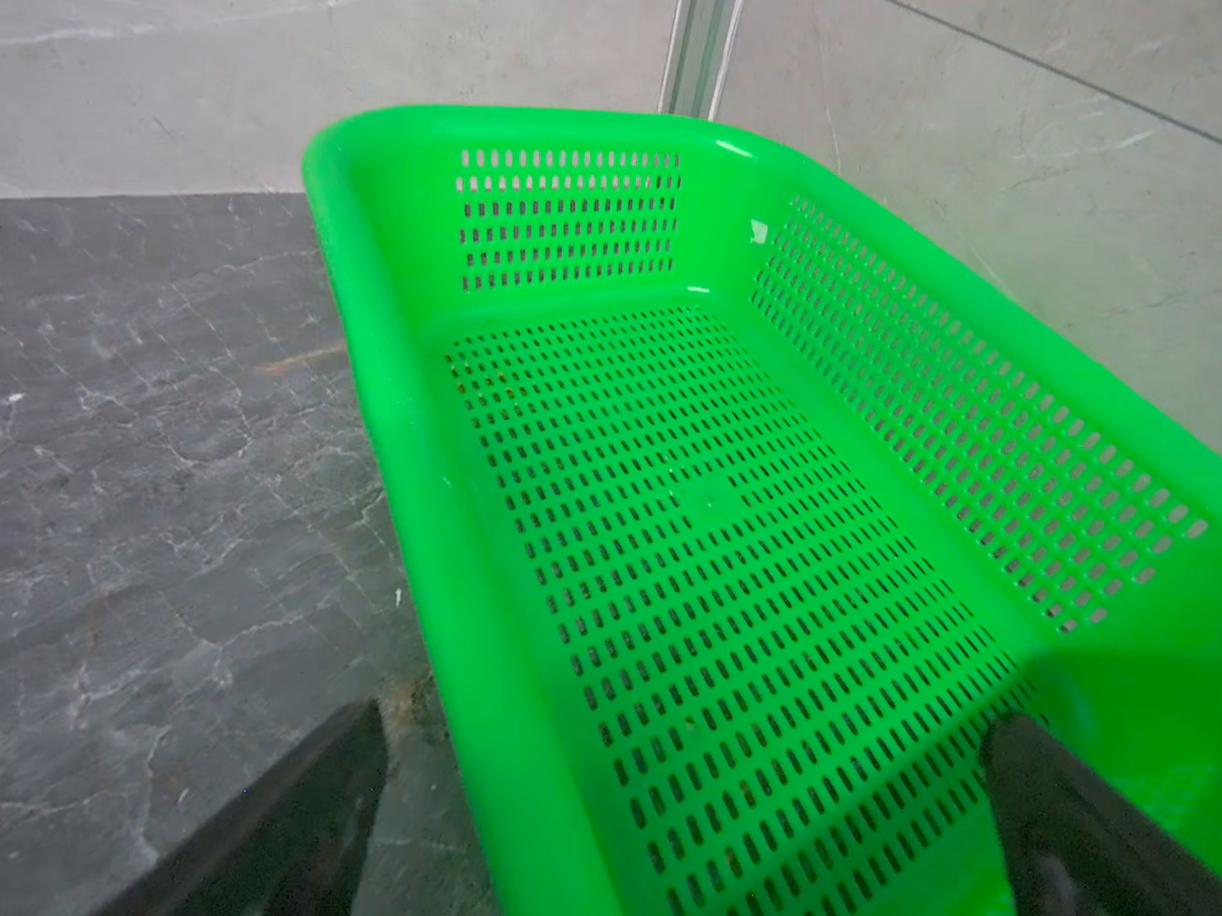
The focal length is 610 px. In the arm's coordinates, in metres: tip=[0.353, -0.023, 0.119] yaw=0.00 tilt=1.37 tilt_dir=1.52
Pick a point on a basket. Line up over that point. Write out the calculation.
Basket: at (378, 368)
Where the gripper would land: below the image
Offset right in the image ≈ -0.077 m
Offset up in the image ≈ 0.086 m
Image right, in the arm's axes = (cos(yaw), sin(yaw)) = (cos(0.00), sin(0.00)) = (1.000, 0.000)
Image up, in the arm's axes = (-sin(yaw), cos(yaw)) = (0.000, 1.000)
Move = offset right × image right + offset up × image up = -0.077 × (1.000, 0.000) + 0.086 × (0.000, 1.000) = (-0.077, 0.086) m
New position = tip + move = (0.353, -0.023) + (-0.077, 0.086) = (0.276, 0.063) m
Length of the move = √((-0.077)² + 0.086²) = 0.115 m
Lined up already (within 0.02 m)? 0.115 ≥ 0.02, so no
